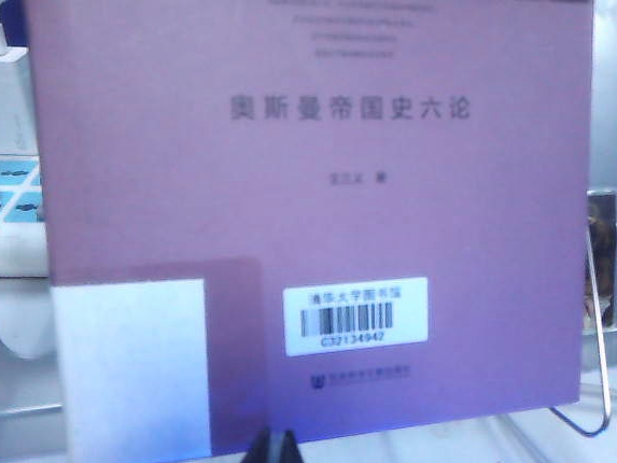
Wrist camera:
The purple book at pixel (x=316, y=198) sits 0.13 m from the camera.
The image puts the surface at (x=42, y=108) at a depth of 0.11 m.
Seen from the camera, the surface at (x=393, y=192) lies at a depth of 0.13 m.
